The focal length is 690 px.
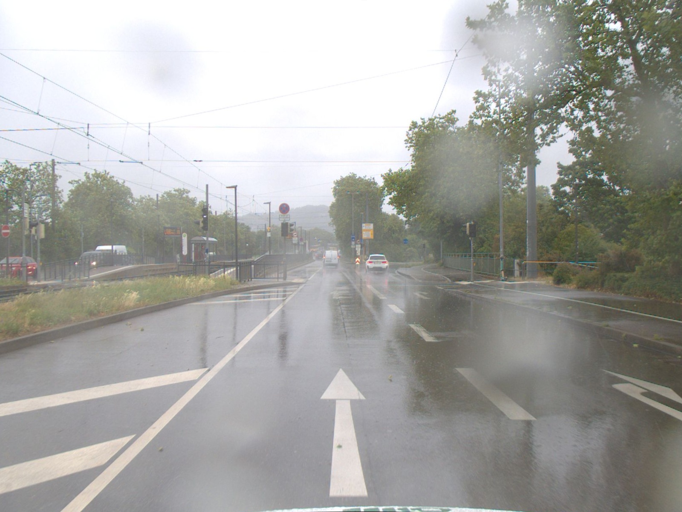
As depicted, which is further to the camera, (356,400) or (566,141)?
(566,141)

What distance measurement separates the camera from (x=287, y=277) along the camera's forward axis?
36.1 meters

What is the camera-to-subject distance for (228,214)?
123ft

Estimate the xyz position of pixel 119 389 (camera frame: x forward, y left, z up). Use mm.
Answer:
(7836, 2495, -1435)

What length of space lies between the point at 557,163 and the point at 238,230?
2299cm

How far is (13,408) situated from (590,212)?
44752mm

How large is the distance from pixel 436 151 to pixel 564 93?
45044mm

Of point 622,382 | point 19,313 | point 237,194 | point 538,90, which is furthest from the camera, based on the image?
point 237,194

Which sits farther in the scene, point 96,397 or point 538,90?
point 538,90

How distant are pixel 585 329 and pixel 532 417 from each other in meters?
8.91

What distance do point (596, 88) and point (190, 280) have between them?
54.8ft

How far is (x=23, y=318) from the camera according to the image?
550 inches

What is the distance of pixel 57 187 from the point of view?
239 ft

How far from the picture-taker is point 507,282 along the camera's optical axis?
3239 cm

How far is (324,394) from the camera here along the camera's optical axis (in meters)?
7.65

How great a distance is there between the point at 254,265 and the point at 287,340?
15.3ft

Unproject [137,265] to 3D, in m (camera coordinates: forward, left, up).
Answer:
(58.05, 16.98, -0.73)

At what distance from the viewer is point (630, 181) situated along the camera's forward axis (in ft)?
69.0

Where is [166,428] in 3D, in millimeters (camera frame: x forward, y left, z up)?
(6286, 1581, -1484)

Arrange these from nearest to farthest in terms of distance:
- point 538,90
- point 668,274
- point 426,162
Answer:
1. point 538,90
2. point 668,274
3. point 426,162

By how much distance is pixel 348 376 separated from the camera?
8.83 metres

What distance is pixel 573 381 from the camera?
8649 millimetres

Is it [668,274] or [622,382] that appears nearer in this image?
[622,382]
